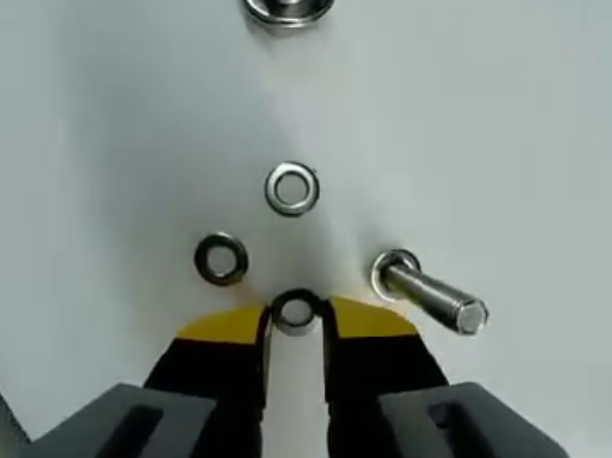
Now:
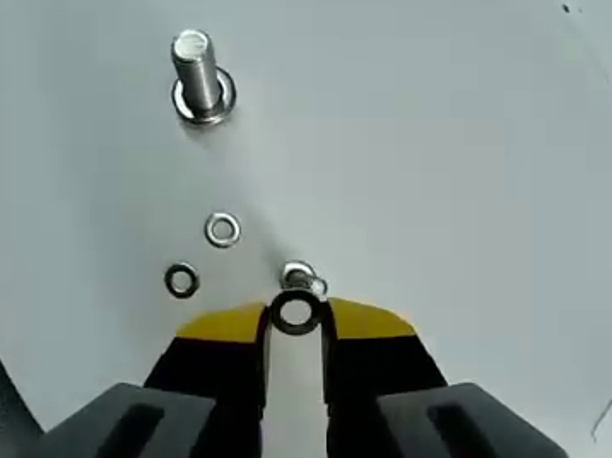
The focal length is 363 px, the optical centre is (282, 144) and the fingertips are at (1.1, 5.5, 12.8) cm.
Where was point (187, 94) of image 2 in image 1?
out of view
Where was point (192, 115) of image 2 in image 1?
[266, 11]
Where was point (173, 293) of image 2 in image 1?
[207, 277]
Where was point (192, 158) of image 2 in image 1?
[258, 77]
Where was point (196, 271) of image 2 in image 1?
[243, 247]
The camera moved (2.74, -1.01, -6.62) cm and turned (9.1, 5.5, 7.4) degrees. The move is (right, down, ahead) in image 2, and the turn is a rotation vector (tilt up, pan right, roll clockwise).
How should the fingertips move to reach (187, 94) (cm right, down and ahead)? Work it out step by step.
Match in image 1: out of view, so can't triangulate
Depth ≈ 18.4 cm
Right of the camera ≈ -5.0 cm
Down from the camera ≈ -2.6 cm
From the fingertips = (right, down, depth) - fingertips = (-5.0, -2.6, 18.4) - (1.1, 5.5, 12.8) = (-6.1, -8.1, 5.6) cm
Would closing now pinch that exact spot? no
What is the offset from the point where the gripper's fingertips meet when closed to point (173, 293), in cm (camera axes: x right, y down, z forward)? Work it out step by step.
Match in image 1: (207, 277)
Lens distortion: too large to triangulate
Depth ≈ 17.9 cm
Right of the camera ≈ -5.9 cm
Down from the camera ≈ 8.1 cm
From the fingertips = (right, down, depth) - fingertips = (-5.9, 8.1, 17.9) - (1.1, 5.5, 12.8) = (-7.0, 2.6, 5.1) cm
Would closing now pinch that exact spot? no
